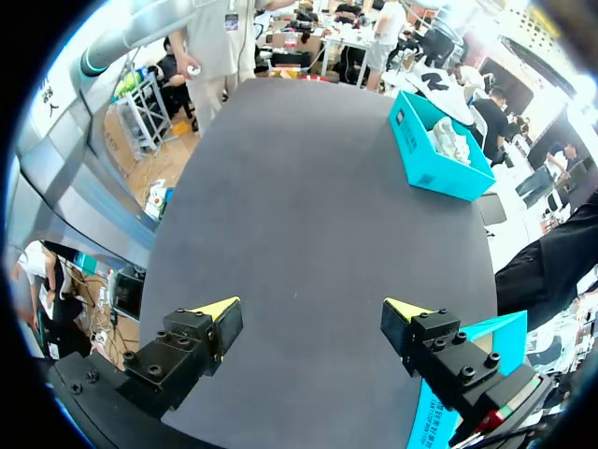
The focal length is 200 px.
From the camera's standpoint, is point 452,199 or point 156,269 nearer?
point 156,269

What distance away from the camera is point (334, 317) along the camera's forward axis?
1.145ft

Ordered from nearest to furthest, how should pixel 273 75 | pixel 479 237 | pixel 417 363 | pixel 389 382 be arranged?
pixel 417 363, pixel 389 382, pixel 479 237, pixel 273 75

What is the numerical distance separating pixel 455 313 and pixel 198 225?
25.87 inches

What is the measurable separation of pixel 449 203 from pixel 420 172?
16.5 centimetres

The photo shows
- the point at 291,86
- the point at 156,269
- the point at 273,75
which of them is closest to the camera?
the point at 156,269

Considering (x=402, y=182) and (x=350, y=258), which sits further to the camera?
(x=402, y=182)

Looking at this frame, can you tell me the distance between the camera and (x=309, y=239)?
0.409m

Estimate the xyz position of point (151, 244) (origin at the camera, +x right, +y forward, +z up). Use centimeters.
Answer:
(-67.9, 62.4, -6.1)

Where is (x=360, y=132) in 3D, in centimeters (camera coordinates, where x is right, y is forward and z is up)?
(15.7, 58.2, 32.4)

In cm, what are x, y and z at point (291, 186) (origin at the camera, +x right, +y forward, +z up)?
(-4.9, 45.8, 10.3)

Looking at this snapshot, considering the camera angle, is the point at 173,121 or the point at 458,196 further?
the point at 173,121

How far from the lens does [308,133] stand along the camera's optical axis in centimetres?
54.8

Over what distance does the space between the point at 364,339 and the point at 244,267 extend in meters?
0.279

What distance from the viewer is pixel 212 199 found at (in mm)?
421

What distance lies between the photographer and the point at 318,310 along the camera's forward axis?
0.352m

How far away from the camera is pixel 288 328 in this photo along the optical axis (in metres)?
0.331

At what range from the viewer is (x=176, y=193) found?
417 mm

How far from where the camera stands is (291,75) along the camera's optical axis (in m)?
1.556

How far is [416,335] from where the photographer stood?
66mm

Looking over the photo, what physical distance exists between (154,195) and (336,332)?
1.088 m

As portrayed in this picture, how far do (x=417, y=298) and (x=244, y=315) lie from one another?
1.203 feet

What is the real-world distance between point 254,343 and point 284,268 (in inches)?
6.29
